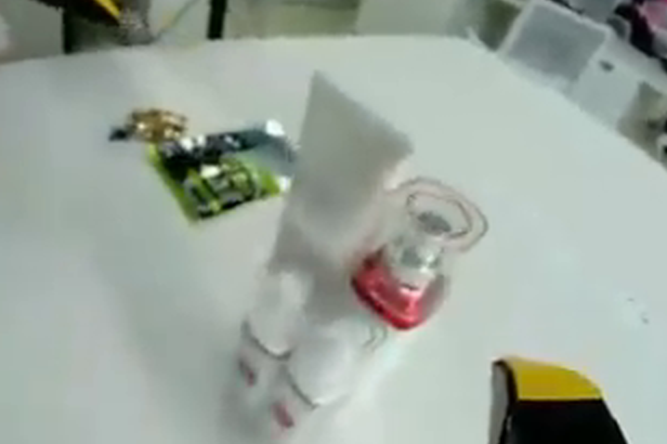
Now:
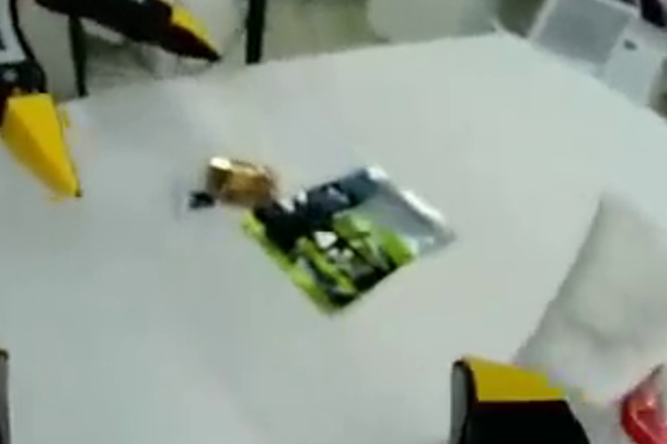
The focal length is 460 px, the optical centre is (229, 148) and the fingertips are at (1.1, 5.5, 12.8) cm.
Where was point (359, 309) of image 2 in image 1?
[220, 223]
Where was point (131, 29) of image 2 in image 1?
out of view
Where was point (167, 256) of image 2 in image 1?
[83, 182]
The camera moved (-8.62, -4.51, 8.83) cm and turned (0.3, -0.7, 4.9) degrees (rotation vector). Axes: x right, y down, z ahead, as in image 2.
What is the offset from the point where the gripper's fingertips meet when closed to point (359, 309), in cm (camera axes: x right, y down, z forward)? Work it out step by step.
Same point in image 1: (220, 223)
Lens distortion: too large to triangulate
Depth ≈ 29.6 cm
Right of the camera ≈ 9.0 cm
Down from the camera ≈ 11.2 cm
Offset = (right, down, depth) - fingertips = (9.0, 11.2, 29.6) - (1.1, 5.5, 12.8) = (7.9, 5.7, 16.8) cm
Between the fingers? no
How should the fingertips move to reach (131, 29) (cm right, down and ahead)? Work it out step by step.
Same point in image 1: out of view, so can't triangulate
Depth ≈ 27.5 cm
Right of the camera ≈ -6.1 cm
Down from the camera ≈ -7.5 cm
Offset = (right, down, depth) - fingertips = (-6.1, -7.5, 27.5) - (1.1, 5.5, 12.8) = (-7.2, -13.0, 14.7) cm
Between the fingers? no
